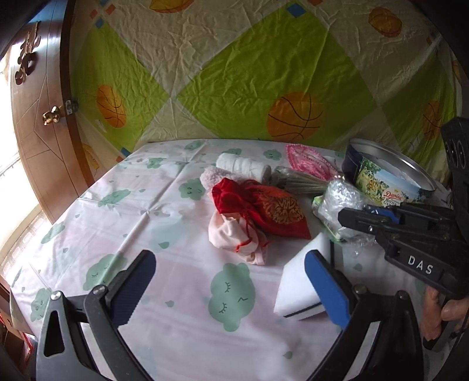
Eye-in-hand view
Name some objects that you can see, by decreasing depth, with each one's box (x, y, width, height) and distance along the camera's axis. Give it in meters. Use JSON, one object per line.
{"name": "pink lace fabric", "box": [286, 144, 52, 37], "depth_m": 0.268}
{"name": "white cloth roll", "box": [216, 153, 55, 31], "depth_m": 0.247}
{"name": "fluffy pink cloth", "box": [200, 166, 46, 28], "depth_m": 0.231}
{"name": "red drawstring pouch", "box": [212, 178, 99, 61], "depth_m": 0.192}
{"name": "light pink drawstring pouch", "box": [208, 210, 60, 55], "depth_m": 0.166}
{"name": "white sponge", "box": [274, 232, 57, 88], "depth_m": 0.108}

